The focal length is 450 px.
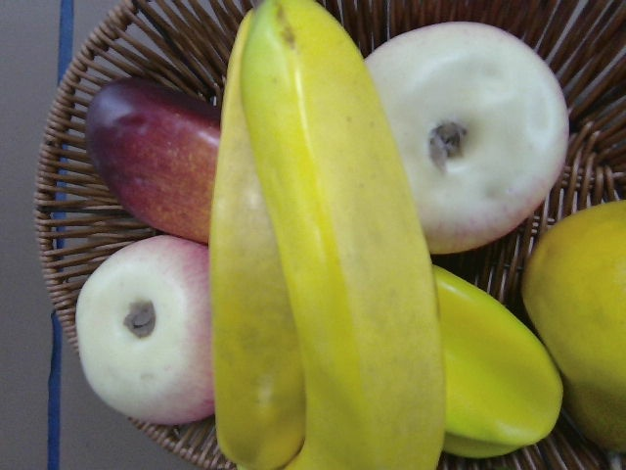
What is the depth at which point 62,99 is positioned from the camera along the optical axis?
0.213 metres

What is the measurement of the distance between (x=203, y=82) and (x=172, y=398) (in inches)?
5.83

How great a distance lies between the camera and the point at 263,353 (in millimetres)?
133

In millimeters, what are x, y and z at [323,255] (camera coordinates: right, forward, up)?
(2, 111, -5)

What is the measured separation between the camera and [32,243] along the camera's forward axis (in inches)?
11.22

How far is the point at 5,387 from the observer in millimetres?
307

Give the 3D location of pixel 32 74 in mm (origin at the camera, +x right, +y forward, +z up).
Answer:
(-169, 270, 95)

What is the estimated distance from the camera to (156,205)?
0.613 ft

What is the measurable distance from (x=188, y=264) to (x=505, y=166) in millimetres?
119

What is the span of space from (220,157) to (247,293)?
4.3cm

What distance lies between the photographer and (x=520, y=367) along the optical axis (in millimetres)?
151

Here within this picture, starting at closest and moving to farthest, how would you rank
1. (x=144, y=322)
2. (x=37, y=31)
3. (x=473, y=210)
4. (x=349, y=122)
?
(x=349, y=122), (x=473, y=210), (x=144, y=322), (x=37, y=31)

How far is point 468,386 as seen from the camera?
0.498 feet

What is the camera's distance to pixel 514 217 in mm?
140

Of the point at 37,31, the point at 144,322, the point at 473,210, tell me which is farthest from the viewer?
the point at 37,31

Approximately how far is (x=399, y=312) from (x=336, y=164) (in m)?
0.040

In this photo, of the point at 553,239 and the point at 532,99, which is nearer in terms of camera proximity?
the point at 532,99

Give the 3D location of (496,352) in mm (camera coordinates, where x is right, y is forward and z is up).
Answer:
(61, 151, -40)

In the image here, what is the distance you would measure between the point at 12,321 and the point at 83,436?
0.292 feet

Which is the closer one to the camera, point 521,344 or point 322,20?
point 322,20

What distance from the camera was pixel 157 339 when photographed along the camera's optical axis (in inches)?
6.67
